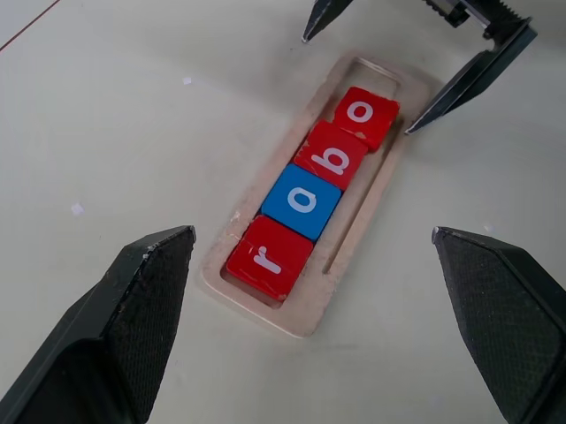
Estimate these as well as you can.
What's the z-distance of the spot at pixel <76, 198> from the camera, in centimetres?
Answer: 17.2cm
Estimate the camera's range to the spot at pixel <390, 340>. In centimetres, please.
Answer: 15.9cm
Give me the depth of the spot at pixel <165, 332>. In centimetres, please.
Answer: 8.0cm
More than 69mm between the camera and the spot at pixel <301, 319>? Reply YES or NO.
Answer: YES
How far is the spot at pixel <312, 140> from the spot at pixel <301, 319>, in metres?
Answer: 0.090m
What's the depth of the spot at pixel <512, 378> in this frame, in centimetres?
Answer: 6.8cm
